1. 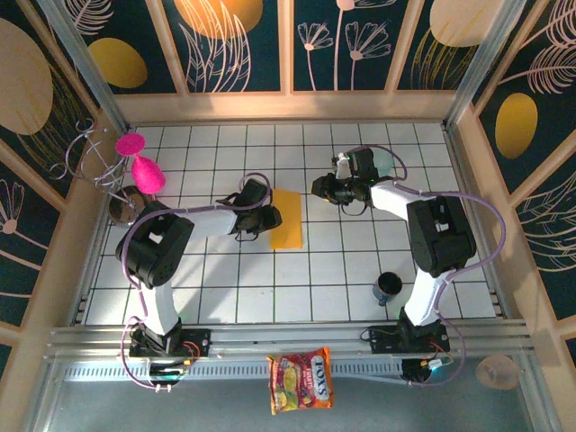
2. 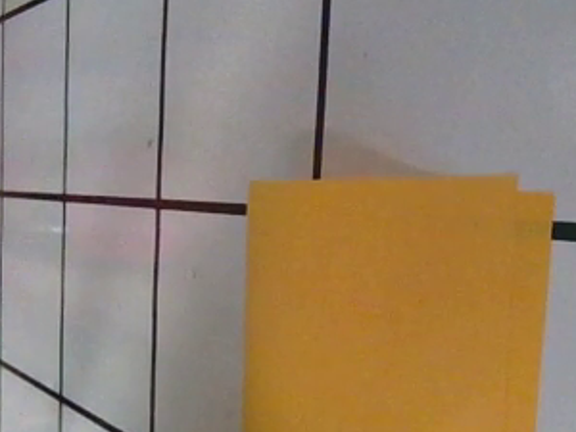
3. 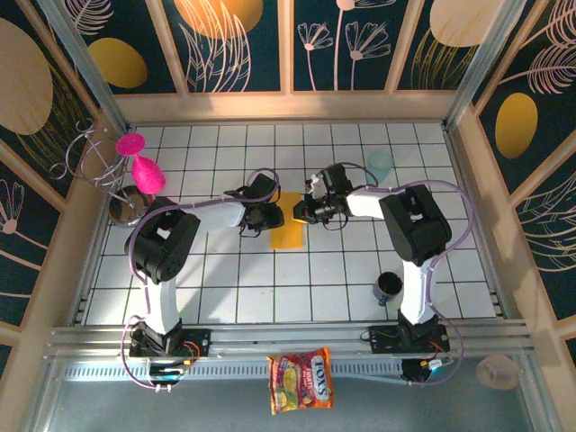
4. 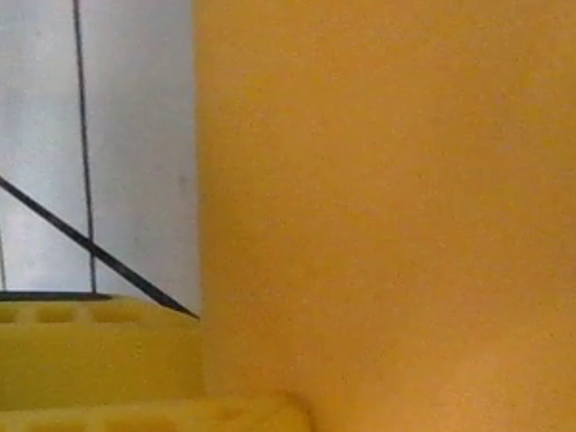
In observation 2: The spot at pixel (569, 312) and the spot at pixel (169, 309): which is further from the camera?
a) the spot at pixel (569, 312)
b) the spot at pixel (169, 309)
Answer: b)
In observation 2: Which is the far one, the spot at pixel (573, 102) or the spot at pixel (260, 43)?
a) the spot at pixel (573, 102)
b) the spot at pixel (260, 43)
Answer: b)
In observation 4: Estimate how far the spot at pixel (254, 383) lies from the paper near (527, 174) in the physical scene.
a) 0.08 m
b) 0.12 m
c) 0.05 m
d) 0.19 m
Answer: a)
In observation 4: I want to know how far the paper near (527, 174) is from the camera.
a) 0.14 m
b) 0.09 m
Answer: b)
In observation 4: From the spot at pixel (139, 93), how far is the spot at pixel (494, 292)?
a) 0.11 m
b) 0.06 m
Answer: a)
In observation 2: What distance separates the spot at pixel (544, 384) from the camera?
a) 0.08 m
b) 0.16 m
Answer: b)
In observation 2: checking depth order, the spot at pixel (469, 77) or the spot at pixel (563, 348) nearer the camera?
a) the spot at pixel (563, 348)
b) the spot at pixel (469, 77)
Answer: a)
